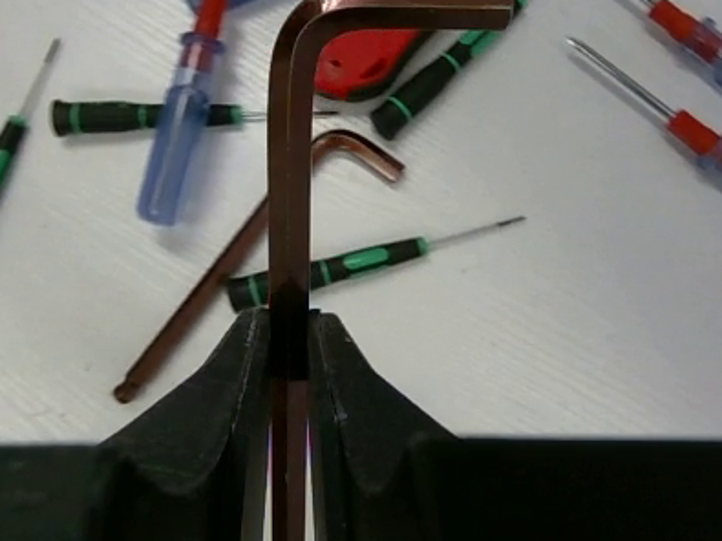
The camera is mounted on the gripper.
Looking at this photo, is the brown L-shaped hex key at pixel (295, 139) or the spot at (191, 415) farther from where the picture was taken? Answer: the brown L-shaped hex key at pixel (295, 139)
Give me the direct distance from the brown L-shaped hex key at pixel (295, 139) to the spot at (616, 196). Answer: 0.265 m
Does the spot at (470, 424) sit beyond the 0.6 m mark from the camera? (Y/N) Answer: N
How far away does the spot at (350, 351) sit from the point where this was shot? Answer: 0.117 m
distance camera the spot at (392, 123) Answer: 0.346 m
